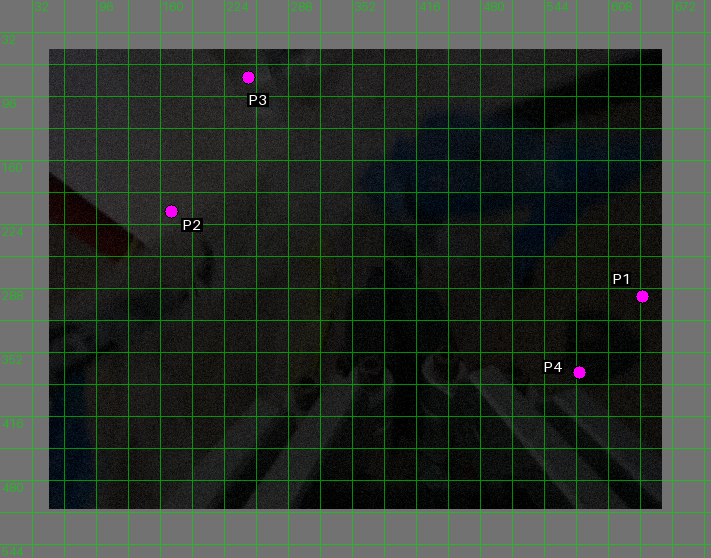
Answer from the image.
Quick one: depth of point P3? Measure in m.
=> approx. 0.433 m
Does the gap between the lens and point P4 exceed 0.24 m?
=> yes
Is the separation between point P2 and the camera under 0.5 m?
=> no
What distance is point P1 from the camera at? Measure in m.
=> approx. 0.316 m
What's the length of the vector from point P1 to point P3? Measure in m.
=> approx. 0.514 m
